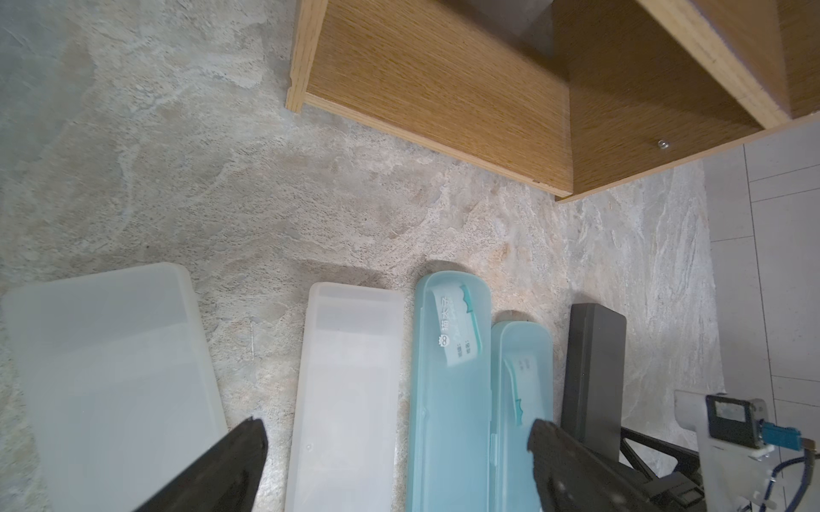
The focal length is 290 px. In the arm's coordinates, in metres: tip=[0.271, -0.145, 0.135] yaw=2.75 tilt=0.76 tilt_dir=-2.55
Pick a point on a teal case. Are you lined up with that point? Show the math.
Teal case: pixel (522, 340)
Going straight down, the gripper lands at: (323, 371)
Gap right in the image ~ 0.194 m
Gap up in the image ~ 0.009 m
Image right, in the arm's axes = (cos(yaw), sin(yaw)) = (cos(2.75), sin(2.75)) = (-0.924, 0.382)
Image up, in the arm's axes = (-sin(yaw), cos(yaw)) = (-0.382, -0.924)
Move = gap right * image right + gap up * image up = 0.194 * (-0.924, 0.382) + 0.009 * (-0.382, -0.924) = (-0.183, 0.066) m
Target = tip + move = (0.271, -0.145) + (-0.183, 0.066) = (0.088, -0.079) m
Distance to move = sqrt((-0.183)**2 + 0.066**2) = 0.195 m
Lined up (within 0.02 m)? 0.195 >= 0.02, so no
